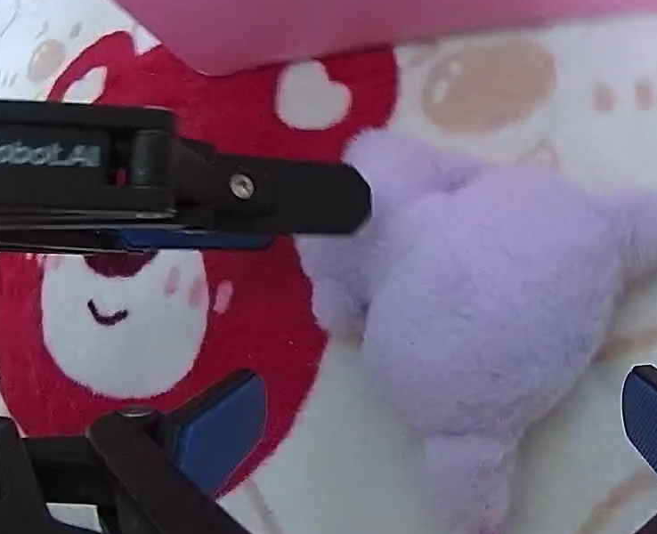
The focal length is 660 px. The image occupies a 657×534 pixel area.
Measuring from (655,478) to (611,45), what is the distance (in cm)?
13.8

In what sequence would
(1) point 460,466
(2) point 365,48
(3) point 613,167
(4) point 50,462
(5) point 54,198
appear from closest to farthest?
1. (4) point 50,462
2. (5) point 54,198
3. (1) point 460,466
4. (3) point 613,167
5. (2) point 365,48

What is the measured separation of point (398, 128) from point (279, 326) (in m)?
0.08

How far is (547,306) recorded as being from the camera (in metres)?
0.14

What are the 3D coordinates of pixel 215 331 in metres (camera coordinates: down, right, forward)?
(0.023, -0.041, 0.238)

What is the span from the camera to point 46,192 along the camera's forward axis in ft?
0.37

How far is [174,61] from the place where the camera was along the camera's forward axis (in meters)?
0.31

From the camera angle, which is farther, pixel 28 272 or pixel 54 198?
pixel 28 272

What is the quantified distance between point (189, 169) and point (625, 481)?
127 millimetres

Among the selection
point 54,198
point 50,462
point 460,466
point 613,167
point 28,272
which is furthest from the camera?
point 28,272

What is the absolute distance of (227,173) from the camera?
14.6cm

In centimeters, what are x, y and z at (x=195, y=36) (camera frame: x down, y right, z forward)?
(-9.4, -5.8, 26.0)

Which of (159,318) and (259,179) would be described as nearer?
(259,179)

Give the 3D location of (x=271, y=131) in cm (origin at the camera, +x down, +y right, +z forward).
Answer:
(-5.4, -2.3, 26.1)

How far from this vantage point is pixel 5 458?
0.08m

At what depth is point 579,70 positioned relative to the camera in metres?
0.20

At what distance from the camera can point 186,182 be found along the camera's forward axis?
0.431ft

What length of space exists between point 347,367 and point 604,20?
144 millimetres

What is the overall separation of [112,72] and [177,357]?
0.599 feet

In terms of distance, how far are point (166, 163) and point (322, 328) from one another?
103 millimetres

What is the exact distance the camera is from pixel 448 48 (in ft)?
0.76

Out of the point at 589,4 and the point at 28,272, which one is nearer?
the point at 589,4

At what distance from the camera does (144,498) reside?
0.07 meters
